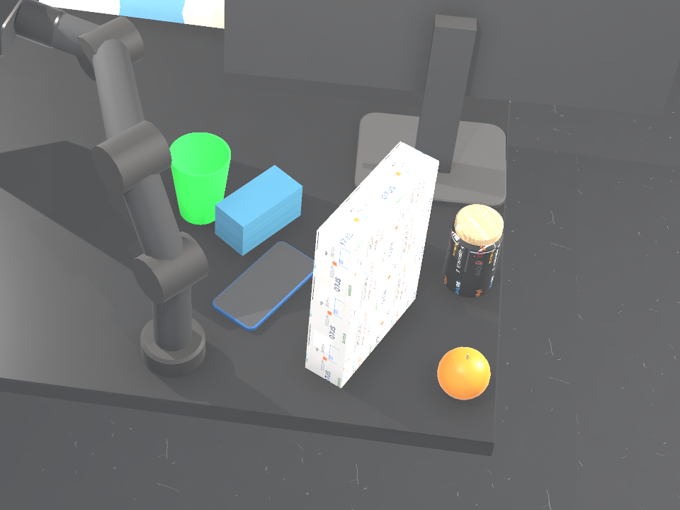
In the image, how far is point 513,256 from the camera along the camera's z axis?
9.346 feet

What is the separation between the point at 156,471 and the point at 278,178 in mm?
744

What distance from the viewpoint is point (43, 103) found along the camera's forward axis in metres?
2.100

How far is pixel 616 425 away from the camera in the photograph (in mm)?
2594

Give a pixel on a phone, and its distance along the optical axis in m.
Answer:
(264,286), 1.888 m

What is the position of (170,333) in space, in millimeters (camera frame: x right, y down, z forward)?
(-211, 97, 1746)

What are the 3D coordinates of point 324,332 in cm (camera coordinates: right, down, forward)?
(-1.9, 9.6, 173.7)

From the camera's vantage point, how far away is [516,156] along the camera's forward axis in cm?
303.8

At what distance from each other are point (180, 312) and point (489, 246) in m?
0.415

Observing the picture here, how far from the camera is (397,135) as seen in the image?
2.092m

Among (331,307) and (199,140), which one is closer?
(331,307)

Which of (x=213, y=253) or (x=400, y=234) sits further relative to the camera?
(x=213, y=253)

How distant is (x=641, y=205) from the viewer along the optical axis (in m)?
2.968

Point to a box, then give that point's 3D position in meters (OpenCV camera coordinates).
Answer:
[369,263], at (0.035, 0.010, 1.652)

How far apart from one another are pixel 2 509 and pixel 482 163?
1.021 metres

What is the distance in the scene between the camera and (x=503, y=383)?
263.9cm

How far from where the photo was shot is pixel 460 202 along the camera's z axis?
2.014m

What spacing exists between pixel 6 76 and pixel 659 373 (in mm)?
1337

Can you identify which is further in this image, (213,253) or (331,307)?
(213,253)
